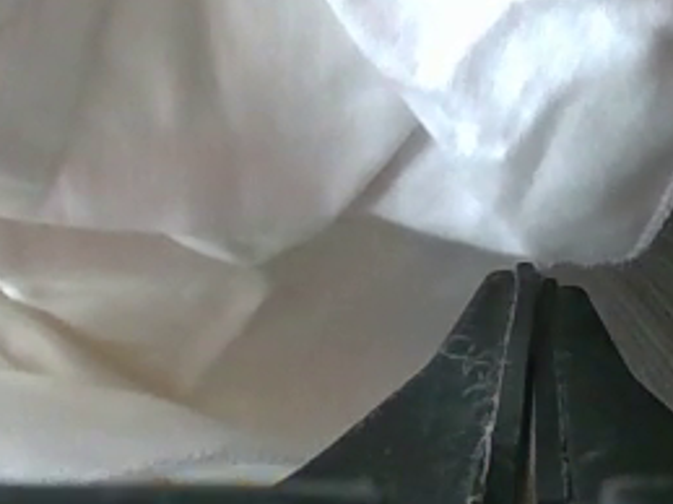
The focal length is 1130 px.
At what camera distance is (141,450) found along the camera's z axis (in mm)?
126

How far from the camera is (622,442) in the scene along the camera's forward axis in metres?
0.09

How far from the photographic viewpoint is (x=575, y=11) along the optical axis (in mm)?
83

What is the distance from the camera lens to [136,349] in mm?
126

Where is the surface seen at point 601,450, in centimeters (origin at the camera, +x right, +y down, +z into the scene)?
(2.1, 1.5, 8.6)

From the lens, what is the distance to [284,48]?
0.10 m

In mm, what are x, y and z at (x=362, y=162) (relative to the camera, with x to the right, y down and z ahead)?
(3, -8, 104)

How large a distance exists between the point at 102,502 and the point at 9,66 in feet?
0.22

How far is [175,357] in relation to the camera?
0.415ft

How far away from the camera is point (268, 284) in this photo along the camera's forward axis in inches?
4.84

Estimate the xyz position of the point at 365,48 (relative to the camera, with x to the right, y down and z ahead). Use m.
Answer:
(0.003, -0.017, 0.094)

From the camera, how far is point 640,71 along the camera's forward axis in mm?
84

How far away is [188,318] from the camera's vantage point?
4.88 inches
